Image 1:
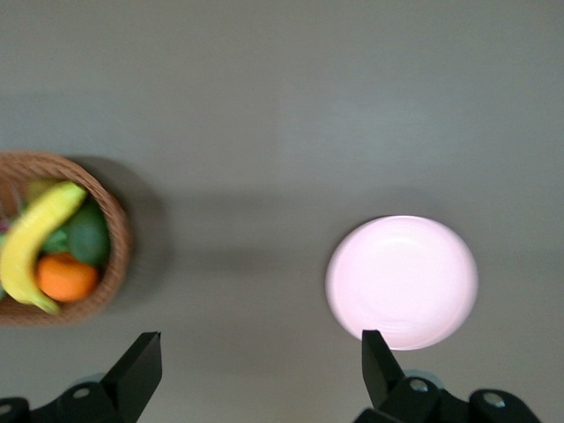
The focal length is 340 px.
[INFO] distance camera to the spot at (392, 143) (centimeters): 47.0
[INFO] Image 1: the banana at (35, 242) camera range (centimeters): 44.2
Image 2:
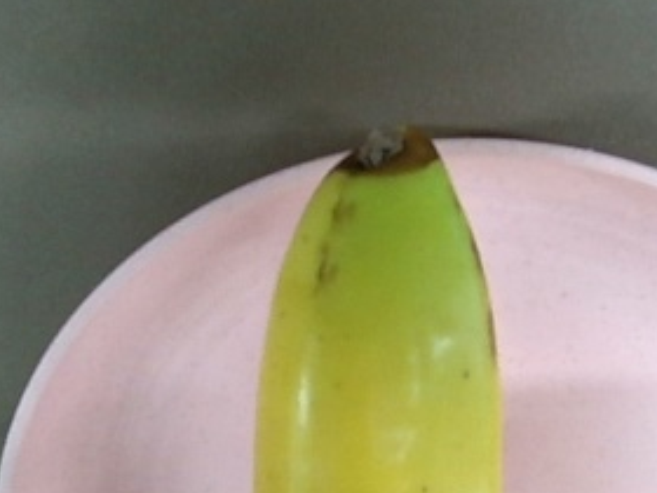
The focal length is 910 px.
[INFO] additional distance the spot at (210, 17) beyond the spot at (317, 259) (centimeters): 4.2
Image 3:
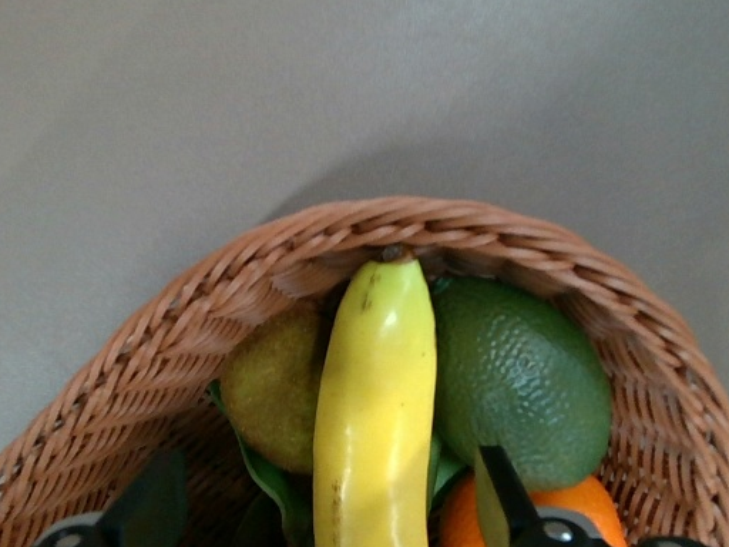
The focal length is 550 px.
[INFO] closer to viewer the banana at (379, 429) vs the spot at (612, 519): banana at (379, 429)
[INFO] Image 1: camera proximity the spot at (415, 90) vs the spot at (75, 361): spot at (415, 90)
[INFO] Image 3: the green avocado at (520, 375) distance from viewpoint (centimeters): 18.5
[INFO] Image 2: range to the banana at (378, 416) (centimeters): 12.9
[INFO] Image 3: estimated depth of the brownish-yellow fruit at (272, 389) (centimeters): 20.3
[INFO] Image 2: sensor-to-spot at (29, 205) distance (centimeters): 19.6
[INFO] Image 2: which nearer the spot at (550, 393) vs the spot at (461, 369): spot at (461, 369)
